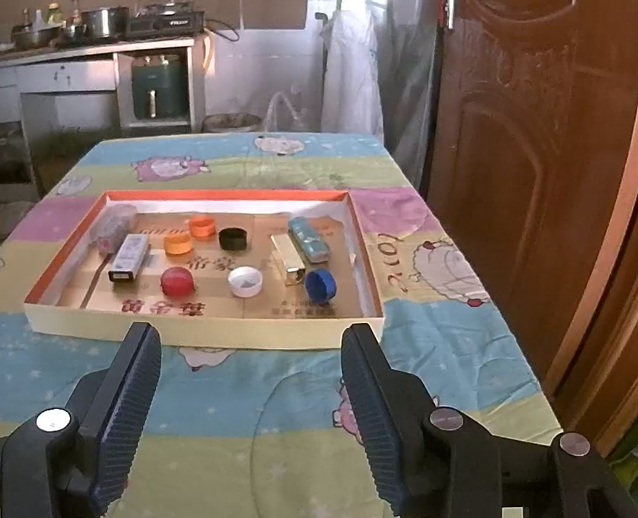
farther from lens, the door at 537,70 or the shallow tray at 191,334 = the door
farther from lens, pixel 173,385 or the red cap at 178,281 = the red cap at 178,281
farther from lens, pixel 417,227 or pixel 526,290 = pixel 526,290
